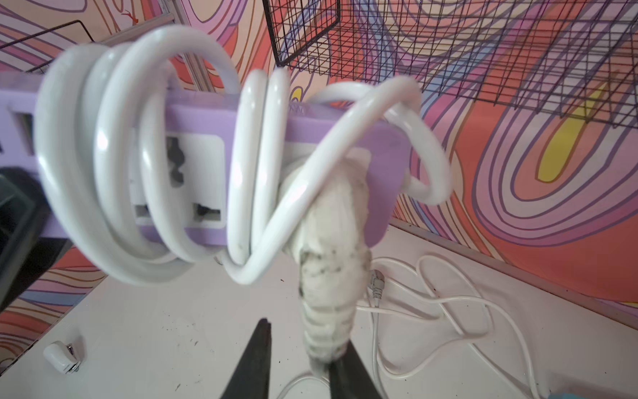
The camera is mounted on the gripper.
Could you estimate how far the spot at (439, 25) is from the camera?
Around 34.2 centimeters

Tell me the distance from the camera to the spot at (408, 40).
Around 37.1 centimeters

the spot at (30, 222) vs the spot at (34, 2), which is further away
The spot at (34, 2)

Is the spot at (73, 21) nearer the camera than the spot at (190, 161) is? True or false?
False

